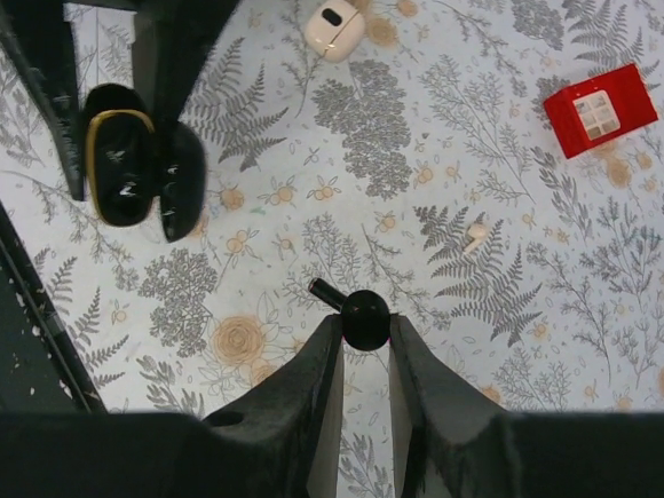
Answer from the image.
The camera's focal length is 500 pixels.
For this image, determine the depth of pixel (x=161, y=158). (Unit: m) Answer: 0.187 m
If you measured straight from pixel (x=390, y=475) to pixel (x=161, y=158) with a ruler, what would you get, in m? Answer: 0.336 m
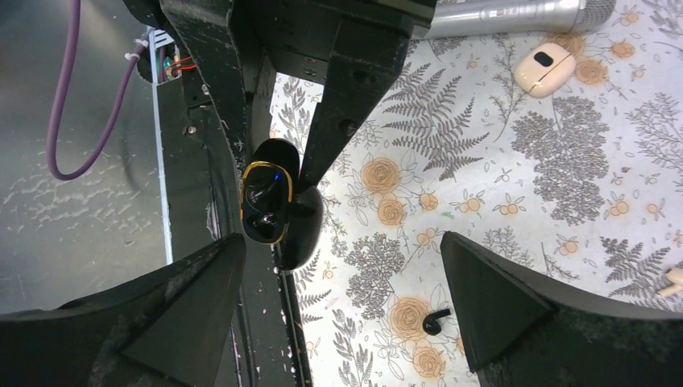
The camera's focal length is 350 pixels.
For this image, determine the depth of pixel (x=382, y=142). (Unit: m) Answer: 0.380 m
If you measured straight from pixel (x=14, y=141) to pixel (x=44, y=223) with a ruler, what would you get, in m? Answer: 0.143 m
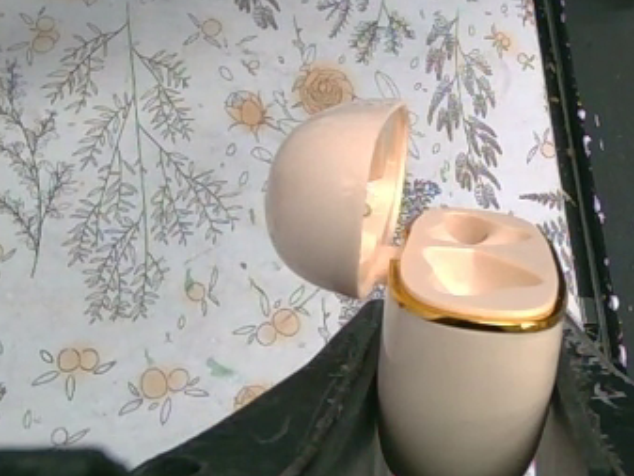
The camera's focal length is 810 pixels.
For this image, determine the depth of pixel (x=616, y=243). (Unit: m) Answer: 0.386 m
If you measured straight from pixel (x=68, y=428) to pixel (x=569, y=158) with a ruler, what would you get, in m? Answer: 0.264 m
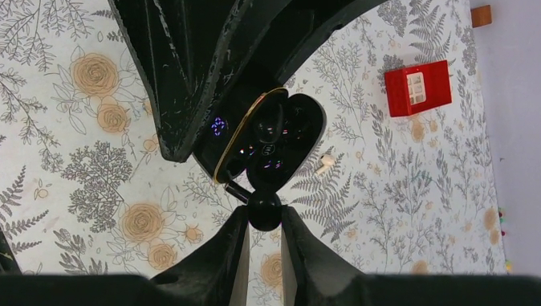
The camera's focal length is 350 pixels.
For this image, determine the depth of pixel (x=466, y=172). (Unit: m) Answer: 0.597 m
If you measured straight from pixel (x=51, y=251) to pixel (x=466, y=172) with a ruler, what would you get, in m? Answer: 0.612 m
